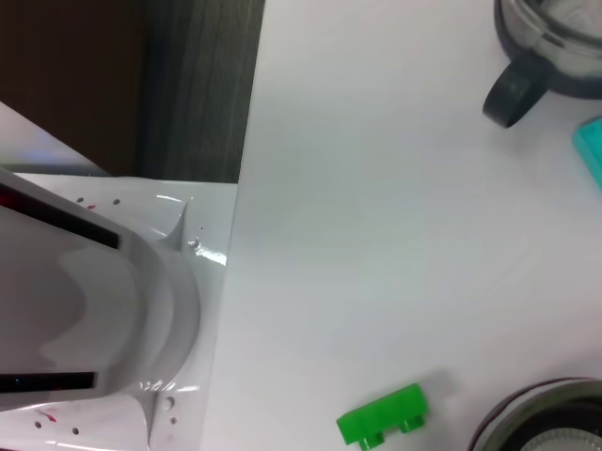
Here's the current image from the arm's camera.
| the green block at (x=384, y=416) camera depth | 19.7 centimetres |
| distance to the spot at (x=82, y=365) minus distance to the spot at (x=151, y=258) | -12.4 centimetres |
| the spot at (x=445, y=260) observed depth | 21.9 centimetres |
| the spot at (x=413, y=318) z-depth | 21.6 centimetres |
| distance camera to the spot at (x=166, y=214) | 81.9 centimetres |
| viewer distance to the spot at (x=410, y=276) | 22.0 centimetres |
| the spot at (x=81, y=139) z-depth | 95.7 centimetres |
